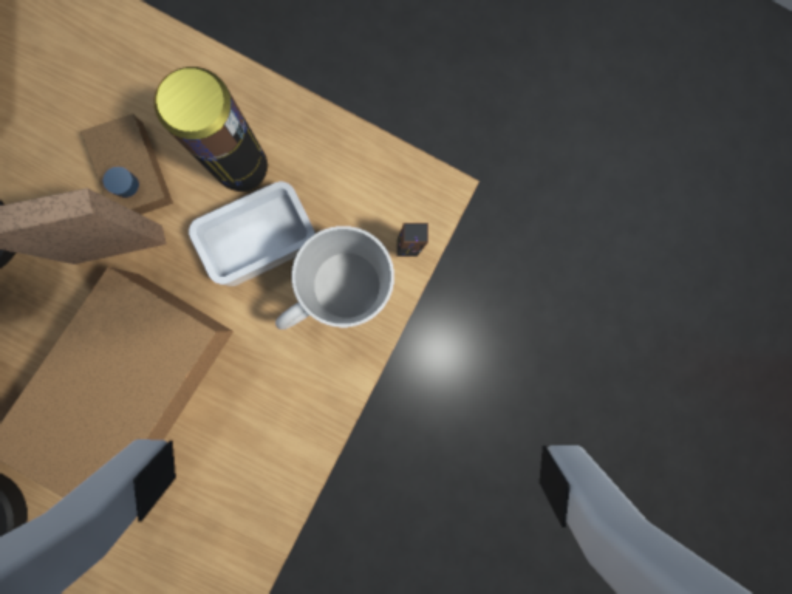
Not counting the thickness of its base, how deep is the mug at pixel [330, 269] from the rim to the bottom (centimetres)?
about 8.2 centimeters
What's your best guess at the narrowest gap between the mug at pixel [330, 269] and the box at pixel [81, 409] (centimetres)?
about 4.9 centimeters
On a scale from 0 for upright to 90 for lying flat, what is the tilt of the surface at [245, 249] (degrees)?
about 90 deg
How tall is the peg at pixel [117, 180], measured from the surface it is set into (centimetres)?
about 1.3 centimeters
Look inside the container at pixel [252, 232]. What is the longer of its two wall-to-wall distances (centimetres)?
about 9.1 centimeters
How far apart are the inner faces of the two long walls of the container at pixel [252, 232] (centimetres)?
about 5.3 centimeters
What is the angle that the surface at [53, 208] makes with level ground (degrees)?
about 0 deg
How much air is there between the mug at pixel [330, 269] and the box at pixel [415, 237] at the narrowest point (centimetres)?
about 1.6 centimeters
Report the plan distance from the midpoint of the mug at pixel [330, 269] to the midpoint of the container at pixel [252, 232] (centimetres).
about 9.8 centimeters
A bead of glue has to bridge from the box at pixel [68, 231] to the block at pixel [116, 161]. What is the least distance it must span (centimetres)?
about 1.3 centimeters
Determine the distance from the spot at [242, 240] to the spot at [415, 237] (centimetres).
about 17.7 centimeters
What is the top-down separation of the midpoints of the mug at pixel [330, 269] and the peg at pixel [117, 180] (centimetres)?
about 22.4 centimeters
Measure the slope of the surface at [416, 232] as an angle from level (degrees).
about 1 deg
